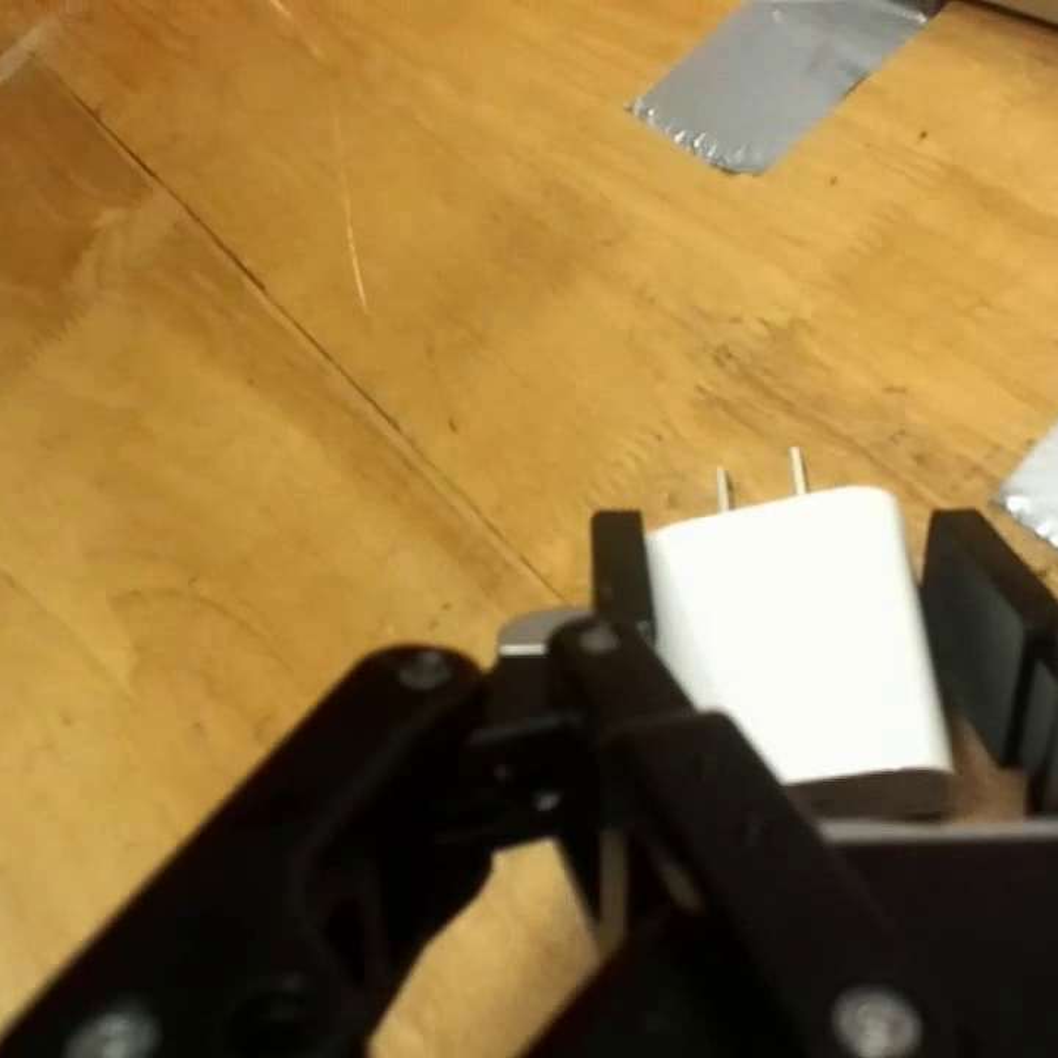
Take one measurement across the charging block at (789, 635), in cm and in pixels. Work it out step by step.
Actual span ≈ 4.3 cm
Edge pixels: (762, 504), (821, 782)
Span in the image = √((821 - 762)² + (782 - 504)²) = 284 px
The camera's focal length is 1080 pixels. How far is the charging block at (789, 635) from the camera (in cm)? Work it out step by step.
Depth = focal length · actual span / span in the image = 1080 · 4.3 / 284 = 16.4 cm
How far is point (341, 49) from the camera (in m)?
0.35
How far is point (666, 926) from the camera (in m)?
0.09
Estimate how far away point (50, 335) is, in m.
0.34
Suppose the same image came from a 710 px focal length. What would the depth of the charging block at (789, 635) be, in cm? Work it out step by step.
Depth = focal length · actual span / span in the image = 710 · 4.3 / 284 = 10.8 cm
